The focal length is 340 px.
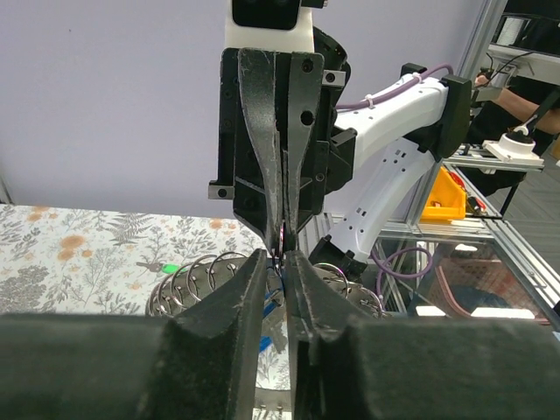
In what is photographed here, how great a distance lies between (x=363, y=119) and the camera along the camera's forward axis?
38.3 cm

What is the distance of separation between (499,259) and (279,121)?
851 millimetres

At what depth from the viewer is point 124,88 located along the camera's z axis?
2.302ft

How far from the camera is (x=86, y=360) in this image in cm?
3.1

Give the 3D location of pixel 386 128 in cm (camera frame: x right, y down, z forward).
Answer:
(12.2, -10.1, 39.9)

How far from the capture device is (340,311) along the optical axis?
0.081 metres

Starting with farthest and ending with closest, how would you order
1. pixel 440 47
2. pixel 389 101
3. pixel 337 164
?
pixel 440 47
pixel 389 101
pixel 337 164

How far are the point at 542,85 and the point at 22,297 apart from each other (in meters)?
1.552

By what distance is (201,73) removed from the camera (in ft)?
2.256

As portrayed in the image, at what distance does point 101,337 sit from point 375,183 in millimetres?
519

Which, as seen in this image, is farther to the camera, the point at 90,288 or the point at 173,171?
the point at 173,171

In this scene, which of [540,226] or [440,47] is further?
[540,226]

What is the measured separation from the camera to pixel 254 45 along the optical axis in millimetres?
210

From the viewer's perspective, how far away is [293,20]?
0.684 ft

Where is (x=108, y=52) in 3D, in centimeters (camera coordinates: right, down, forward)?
(-34.2, -32.0, 66.2)

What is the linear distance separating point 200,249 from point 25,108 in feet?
1.581

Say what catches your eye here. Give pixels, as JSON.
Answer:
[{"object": "blue key", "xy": [269, 306]}, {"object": "green key", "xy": [171, 267]}]

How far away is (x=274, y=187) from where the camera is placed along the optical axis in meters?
0.164
